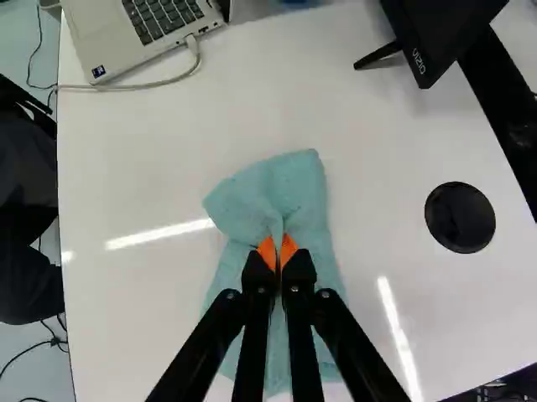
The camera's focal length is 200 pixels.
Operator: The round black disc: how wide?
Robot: 9.0 centimetres
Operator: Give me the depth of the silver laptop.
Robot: 29.7 centimetres
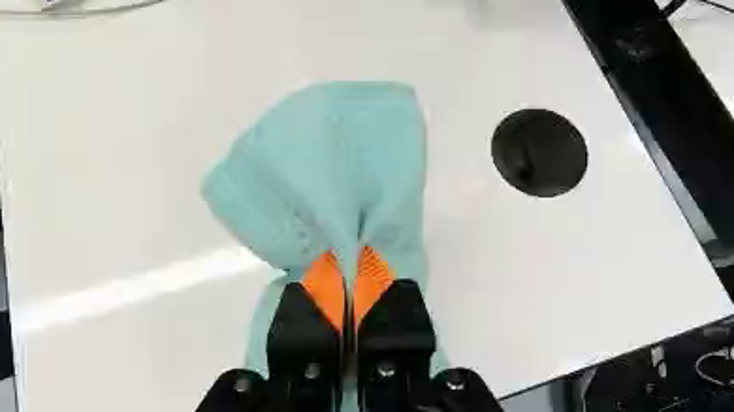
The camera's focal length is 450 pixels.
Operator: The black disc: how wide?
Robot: 9.0 centimetres
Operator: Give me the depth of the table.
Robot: 43.5 centimetres
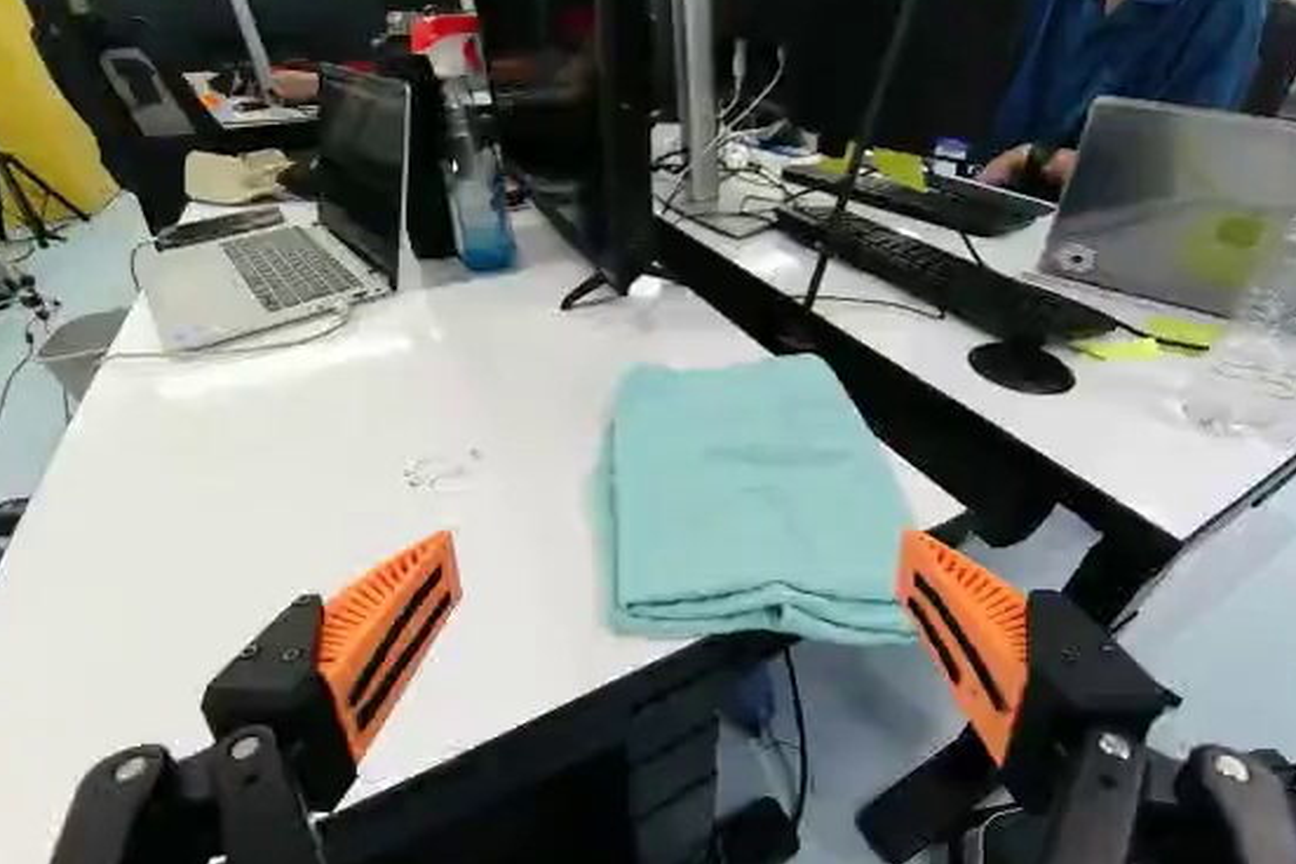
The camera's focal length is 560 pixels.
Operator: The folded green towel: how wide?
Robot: 21.4 centimetres
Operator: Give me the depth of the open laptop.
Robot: 66.4 centimetres
